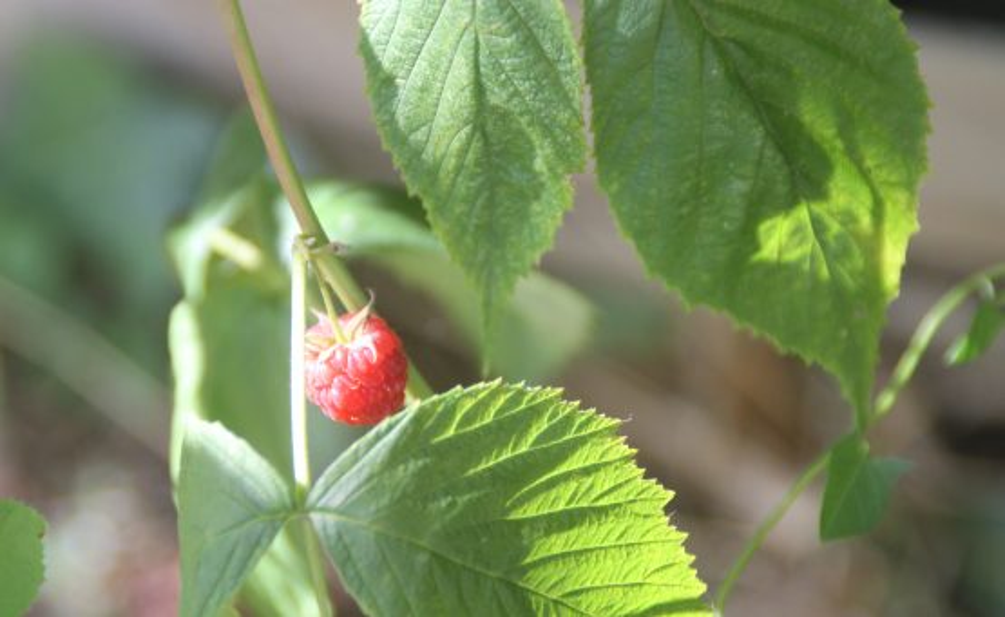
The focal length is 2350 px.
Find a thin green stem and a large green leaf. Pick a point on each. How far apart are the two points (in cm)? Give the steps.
Thin green stem: pixel (299, 375), depth ~ 36.0 cm
Large green leaf: pixel (500, 512), depth ~ 34.8 cm
Gap in the image plane ~ 3.7 cm
Depth gap = 36.0 - 34.8 = 1.2 cm
Distance = sqrt(gap in the image plane**2 + depth gap**2) = sqrt(3.7**2 + 1.2**2) = 3.9 cm
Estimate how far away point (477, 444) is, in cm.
34.8
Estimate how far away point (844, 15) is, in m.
0.358
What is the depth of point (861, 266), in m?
0.366
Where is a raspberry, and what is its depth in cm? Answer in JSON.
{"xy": [355, 370], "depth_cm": 36.6}
